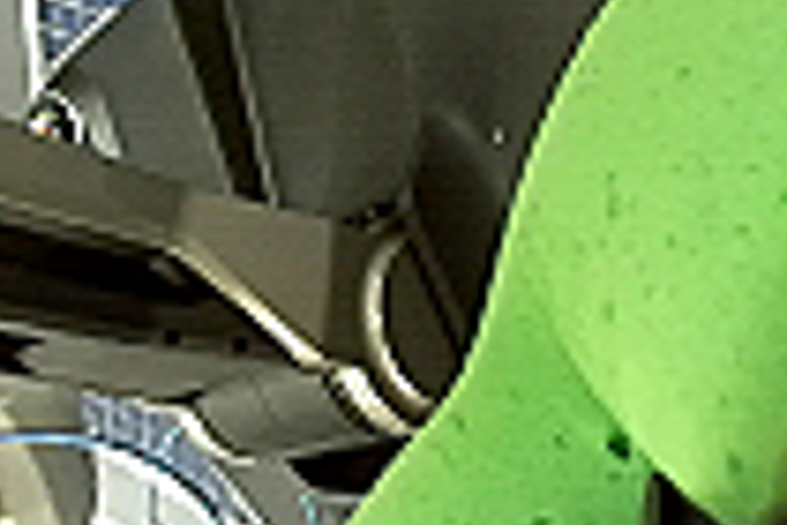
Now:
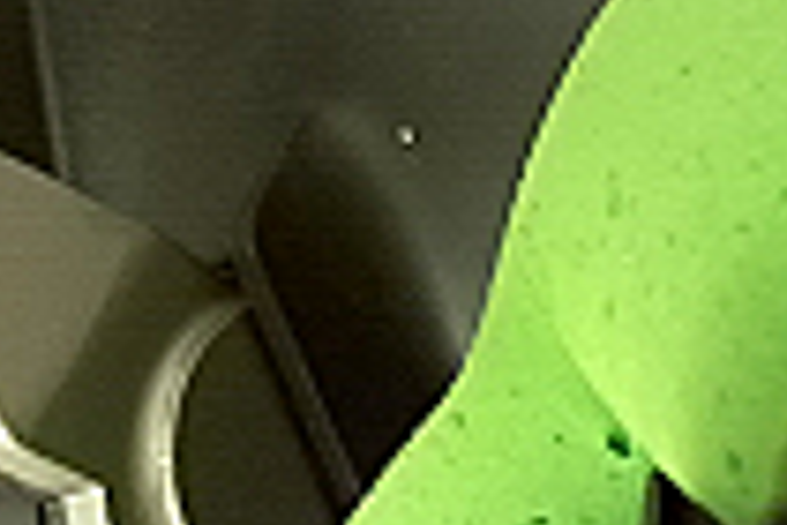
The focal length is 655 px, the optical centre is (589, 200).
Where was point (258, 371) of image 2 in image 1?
[416, 278]
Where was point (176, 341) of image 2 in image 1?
[374, 260]
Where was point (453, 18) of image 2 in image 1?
[524, 66]
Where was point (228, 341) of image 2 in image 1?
[400, 261]
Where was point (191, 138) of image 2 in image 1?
[347, 125]
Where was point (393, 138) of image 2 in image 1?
[488, 139]
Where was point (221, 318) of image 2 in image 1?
[395, 248]
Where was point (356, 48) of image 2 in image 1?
[463, 80]
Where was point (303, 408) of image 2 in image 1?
[441, 300]
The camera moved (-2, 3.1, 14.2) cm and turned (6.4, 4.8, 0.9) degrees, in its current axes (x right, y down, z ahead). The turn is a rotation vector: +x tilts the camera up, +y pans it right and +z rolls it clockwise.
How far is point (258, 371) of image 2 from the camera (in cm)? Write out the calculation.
Same point in image 1: (416, 278)
Lens distortion: small
With the camera's turn undone = (416, 278) rotated by (-6.4, -4.8, -0.9) degrees = (353, 360)
Parallax in x = 353 - 258 = 95 px
Pixels from centre = 353 - 589 = -236 px
Depth = (focal length · move right - pixels from centre · move ahead) / parallax = (655 · (-2) - (-236) · 14.2) / 95 = (-1310 - (-3351.2)) / 95 = 2041.2 / 95 = 21.5 cm
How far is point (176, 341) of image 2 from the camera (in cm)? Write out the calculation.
Same point in image 1: (374, 260)
Lens distortion: small
With the camera's turn undone = (374, 260) rotated by (-6.4, -4.8, -0.9) degrees = (309, 342)
Parallax in x = 309 - 176 = 133 px
Pixels from centre = 309 - 589 = -280 px
Depth = (focal length · move right - pixels from centre · move ahead) / parallax = (655 · (-2) - (-280) · 14.2) / 133 = (-1310 - (-3976)) / 133 = 2666 / 133 = 20.0 cm
